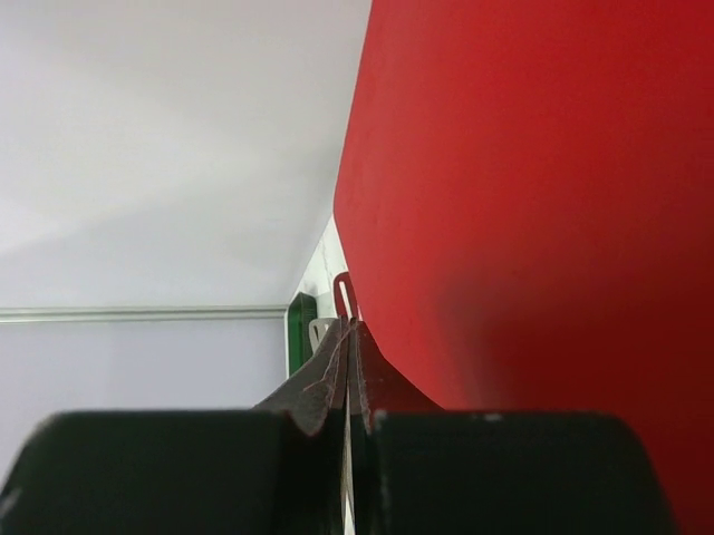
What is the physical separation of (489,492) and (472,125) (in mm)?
127

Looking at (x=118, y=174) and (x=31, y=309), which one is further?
(x=31, y=309)

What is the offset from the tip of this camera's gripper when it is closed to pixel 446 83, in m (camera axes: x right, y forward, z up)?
(0.035, 0.005, 0.087)

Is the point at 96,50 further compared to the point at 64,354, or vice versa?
the point at 64,354

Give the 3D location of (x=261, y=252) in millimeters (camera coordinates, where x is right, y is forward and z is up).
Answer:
(-165, 772, 28)

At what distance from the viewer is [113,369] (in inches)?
39.09

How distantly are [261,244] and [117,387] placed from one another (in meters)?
0.55

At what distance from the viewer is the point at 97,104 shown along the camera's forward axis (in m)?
0.41

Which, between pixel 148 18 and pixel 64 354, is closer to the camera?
pixel 148 18

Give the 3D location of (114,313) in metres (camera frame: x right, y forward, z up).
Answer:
(-0.565, 1.016, -0.106)

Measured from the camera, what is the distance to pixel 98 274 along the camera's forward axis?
0.81 metres

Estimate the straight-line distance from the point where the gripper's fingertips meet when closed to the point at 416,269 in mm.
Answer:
44

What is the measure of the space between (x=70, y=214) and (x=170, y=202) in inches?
5.60

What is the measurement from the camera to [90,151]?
18.57 inches

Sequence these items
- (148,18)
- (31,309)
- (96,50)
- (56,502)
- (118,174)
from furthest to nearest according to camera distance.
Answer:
(31,309) > (118,174) > (96,50) > (148,18) > (56,502)

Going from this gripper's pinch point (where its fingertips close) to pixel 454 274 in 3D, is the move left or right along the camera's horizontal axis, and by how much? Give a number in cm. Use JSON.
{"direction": "right", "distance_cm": 3.6}

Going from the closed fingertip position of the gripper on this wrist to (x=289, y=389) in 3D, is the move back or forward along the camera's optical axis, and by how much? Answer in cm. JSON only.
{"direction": "back", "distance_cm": 6.2}

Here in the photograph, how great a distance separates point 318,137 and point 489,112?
0.37 metres

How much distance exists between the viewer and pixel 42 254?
70.8 cm

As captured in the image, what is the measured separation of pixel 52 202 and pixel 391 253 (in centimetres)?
54.9

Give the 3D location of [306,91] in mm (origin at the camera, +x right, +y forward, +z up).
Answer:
(-46, 414, 169)

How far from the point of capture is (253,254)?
2.559ft

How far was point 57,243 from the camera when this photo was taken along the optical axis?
0.67 metres

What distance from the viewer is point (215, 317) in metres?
1.08

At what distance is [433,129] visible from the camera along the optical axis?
165 mm

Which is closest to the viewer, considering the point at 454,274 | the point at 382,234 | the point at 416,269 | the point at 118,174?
the point at 454,274

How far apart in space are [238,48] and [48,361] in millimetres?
925
